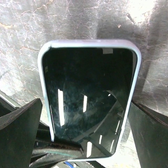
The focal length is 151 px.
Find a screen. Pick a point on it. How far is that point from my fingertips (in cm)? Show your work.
Where the fingertips would meet: at (83, 102), depth ≈ 14.9 cm
Screen: at (88, 101), depth ≈ 13.0 cm
Forward = object depth - fingertip depth = 13.0 - 14.9 = -1.9 cm
Right of the fingertips ≈ 0.5 cm
Down from the fingertips ≈ -0.3 cm
Total distance = sqrt(forward^2 + right^2 + down^2) = sqrt((-1.9)^2 + 0.5^2 + (-0.3)^2) = 2.0 cm
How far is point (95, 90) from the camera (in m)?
0.122
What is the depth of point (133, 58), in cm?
10.5
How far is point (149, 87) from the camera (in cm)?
13.2
